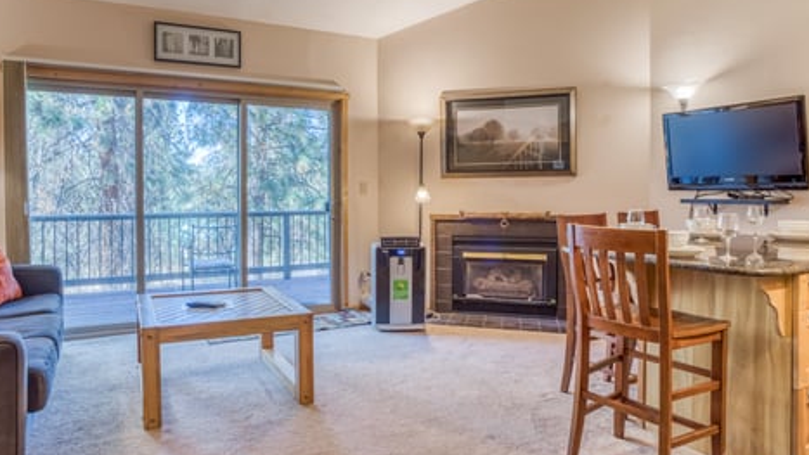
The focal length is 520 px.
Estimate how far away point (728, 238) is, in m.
2.256
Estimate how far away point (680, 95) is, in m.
3.842
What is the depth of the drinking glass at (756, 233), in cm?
221.3
